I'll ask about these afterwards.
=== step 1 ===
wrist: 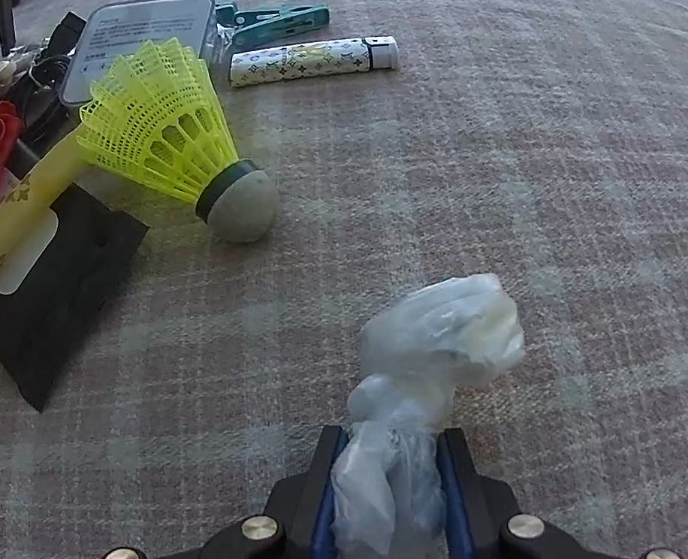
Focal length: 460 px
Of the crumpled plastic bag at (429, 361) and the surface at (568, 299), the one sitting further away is the surface at (568, 299).
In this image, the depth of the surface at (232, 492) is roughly 12.2 cm.
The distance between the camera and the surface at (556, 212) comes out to 16.2 cm.
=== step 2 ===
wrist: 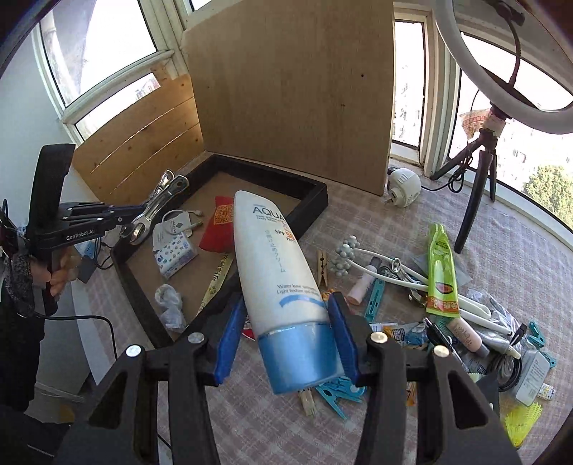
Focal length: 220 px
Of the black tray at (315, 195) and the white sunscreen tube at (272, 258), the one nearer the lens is the white sunscreen tube.
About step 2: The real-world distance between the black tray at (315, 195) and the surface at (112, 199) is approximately 56.1 cm.
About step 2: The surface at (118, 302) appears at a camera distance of 34.3 cm.
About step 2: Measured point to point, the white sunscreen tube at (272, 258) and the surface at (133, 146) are 63.2 cm apart.
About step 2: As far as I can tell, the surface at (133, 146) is 47.8 cm from the camera.
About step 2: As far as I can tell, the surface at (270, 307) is 10.0 cm from the camera.
